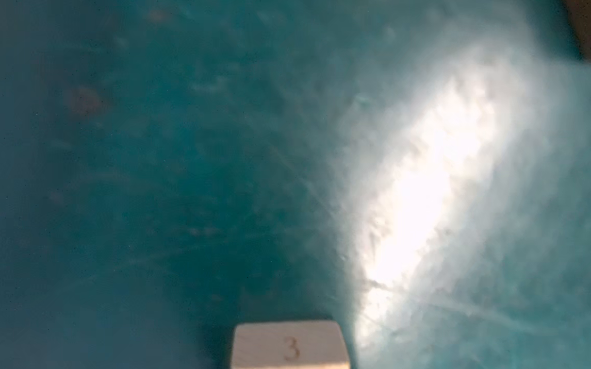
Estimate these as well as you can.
Q: How far back from the lens is the tan plank at pixel (290, 364)? Round it.
A: 7 centimetres
Q: I'm wondering how far the tan plank at pixel (290, 364) is from the surface at (552, 299). Round it.
A: 7 centimetres
Q: How far is the surface at (209, 218) from where the picture was taken? Round it.
A: 7 centimetres
Q: How far does the surface at (72, 339) lie from the point of view of this shot? Round it.
A: 8 centimetres
Q: If you measured straight from the surface at (338, 164) to the surface at (72, 339) with a ruler, what would you get? Round it.
A: 7 centimetres
Q: Tell me the distance from the viewpoint to the surface at (305, 63). Round it.
A: 7 centimetres
Q: Taking depth into account, what's the distance between the surface at (209, 218) and the surface at (543, 228)? Round it.
A: 8 centimetres
Q: How far is the surface at (417, 83) from where the picture was taken? Round it.
A: 7 centimetres
